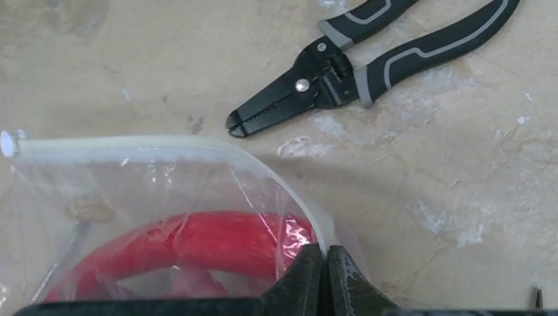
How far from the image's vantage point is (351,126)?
0.253 metres

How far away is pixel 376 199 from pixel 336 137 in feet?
0.133

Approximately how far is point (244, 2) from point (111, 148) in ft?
0.378

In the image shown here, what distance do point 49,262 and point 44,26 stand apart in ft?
0.501

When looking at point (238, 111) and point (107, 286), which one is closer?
point (107, 286)

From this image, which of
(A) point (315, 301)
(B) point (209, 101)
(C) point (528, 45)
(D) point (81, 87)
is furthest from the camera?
(D) point (81, 87)

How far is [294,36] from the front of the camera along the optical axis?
0.267 meters

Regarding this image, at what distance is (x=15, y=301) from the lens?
0.303 m

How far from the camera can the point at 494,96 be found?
0.231m

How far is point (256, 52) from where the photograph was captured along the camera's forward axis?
273 mm

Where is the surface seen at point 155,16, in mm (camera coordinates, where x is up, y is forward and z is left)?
(89, 295, 76)

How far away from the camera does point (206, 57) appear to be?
0.282 m

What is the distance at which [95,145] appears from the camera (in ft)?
0.802

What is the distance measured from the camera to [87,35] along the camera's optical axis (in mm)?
308

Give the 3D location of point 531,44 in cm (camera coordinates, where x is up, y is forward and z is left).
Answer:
(6.0, 22.8, -13.4)

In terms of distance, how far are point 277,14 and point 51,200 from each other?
0.180 metres

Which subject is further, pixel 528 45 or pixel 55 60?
pixel 55 60

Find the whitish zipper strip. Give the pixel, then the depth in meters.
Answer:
(140, 143), 0.232 meters
